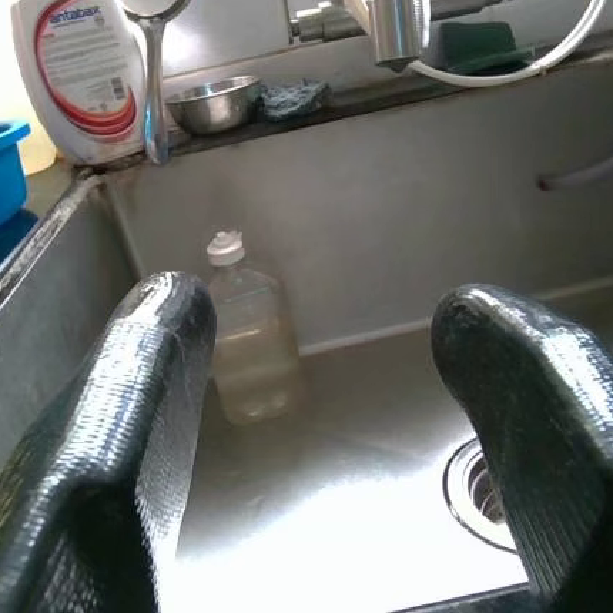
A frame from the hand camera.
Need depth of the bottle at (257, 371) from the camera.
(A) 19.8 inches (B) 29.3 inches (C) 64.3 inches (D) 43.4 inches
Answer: A
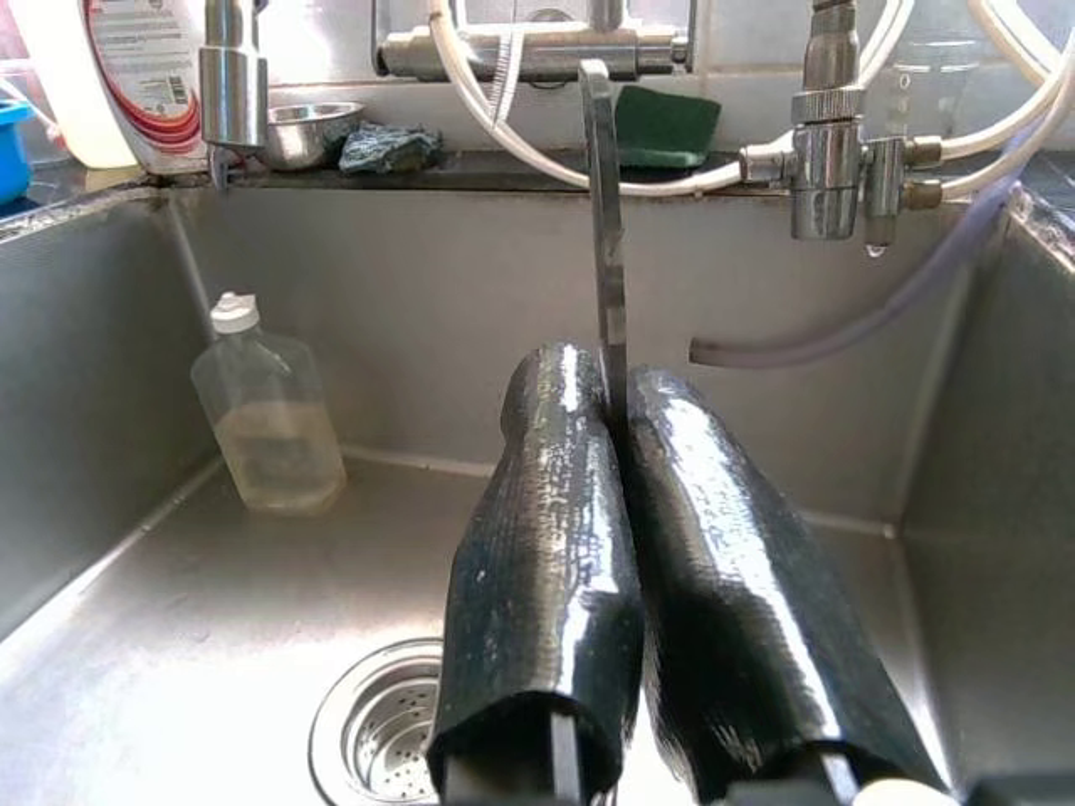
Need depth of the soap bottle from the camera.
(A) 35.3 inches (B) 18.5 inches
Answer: B
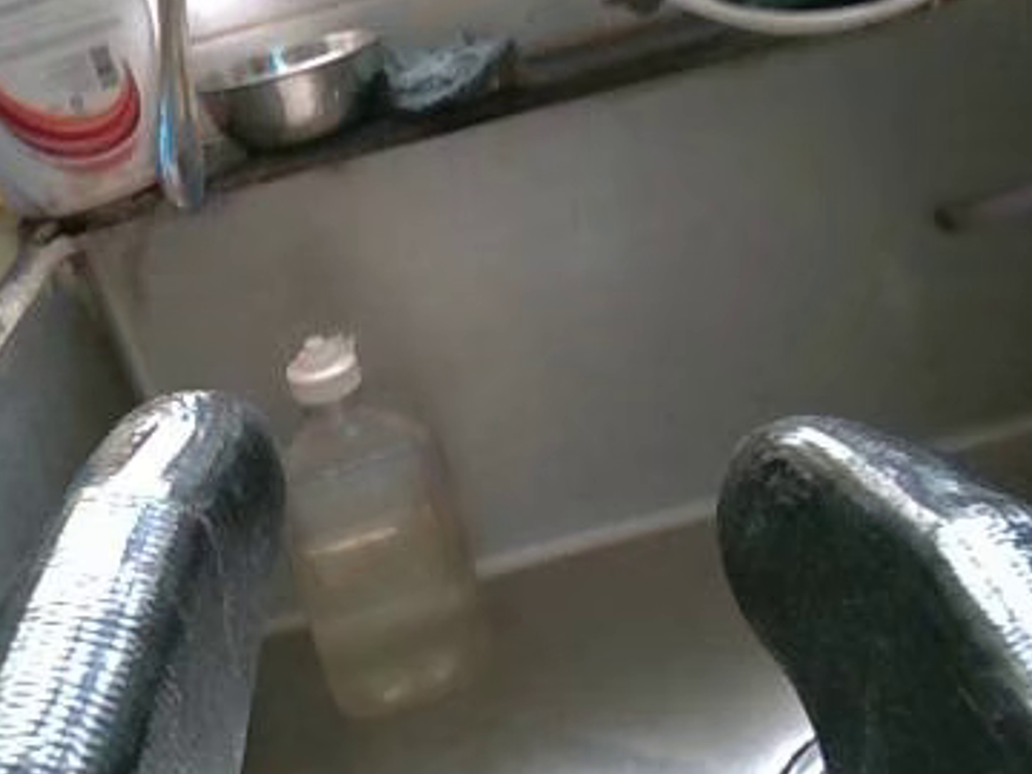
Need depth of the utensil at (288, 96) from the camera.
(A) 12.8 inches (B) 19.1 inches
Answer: B
